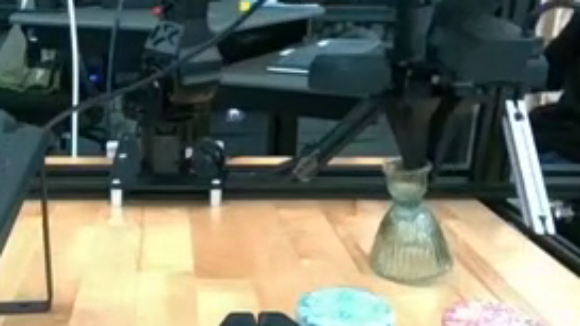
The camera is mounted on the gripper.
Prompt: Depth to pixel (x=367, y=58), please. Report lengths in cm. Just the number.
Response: 53.9

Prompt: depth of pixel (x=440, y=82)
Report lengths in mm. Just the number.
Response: 546

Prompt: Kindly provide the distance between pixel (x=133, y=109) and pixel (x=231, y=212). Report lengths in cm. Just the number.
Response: 15.1

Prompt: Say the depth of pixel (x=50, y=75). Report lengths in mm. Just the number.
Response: 1561

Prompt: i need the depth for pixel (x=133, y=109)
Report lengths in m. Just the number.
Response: 0.729

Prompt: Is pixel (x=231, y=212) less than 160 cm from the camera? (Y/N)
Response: Y

